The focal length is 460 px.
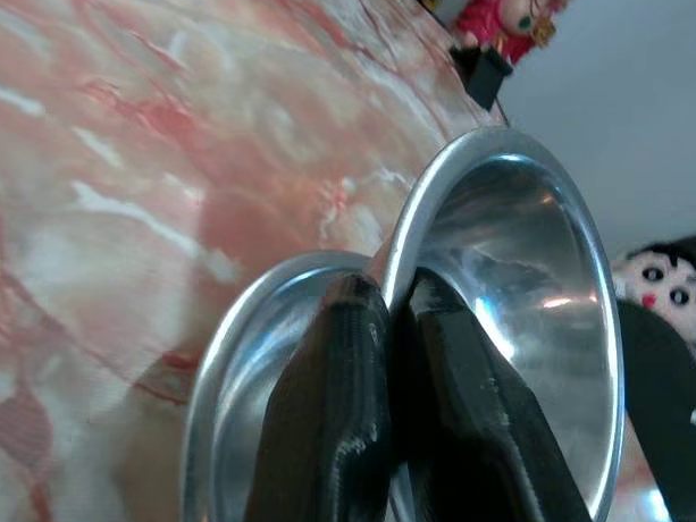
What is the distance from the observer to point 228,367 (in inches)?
5.64

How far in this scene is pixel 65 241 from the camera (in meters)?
0.169

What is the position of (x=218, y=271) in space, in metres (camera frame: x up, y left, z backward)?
(-0.005, 0.059, -0.209)

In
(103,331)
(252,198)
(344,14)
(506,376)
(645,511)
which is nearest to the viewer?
(506,376)

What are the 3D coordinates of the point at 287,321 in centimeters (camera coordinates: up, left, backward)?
(-2.4, 2.3, -17.8)

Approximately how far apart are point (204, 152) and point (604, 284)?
19.7 cm

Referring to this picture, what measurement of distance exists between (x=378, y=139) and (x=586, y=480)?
0.302 meters

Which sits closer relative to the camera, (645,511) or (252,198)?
(252,198)

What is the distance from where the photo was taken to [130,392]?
158 mm

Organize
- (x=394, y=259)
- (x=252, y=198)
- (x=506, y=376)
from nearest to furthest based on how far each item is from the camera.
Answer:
(x=506, y=376)
(x=394, y=259)
(x=252, y=198)

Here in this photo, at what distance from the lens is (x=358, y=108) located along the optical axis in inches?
15.52

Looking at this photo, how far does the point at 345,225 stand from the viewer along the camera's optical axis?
29.6cm

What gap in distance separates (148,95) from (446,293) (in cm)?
21.2

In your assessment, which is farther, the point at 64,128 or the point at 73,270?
the point at 64,128

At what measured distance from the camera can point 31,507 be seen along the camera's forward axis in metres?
0.126

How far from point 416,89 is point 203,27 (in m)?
0.294

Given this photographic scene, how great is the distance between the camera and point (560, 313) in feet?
0.573

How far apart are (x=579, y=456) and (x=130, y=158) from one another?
0.720 ft

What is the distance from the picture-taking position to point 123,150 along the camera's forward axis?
0.206 metres

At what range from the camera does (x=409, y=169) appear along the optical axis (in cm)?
40.6

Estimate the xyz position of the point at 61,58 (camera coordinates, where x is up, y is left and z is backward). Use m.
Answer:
(0.093, 0.132, -0.209)

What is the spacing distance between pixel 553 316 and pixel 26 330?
0.606 feet

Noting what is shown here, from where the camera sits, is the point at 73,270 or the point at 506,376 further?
the point at 73,270
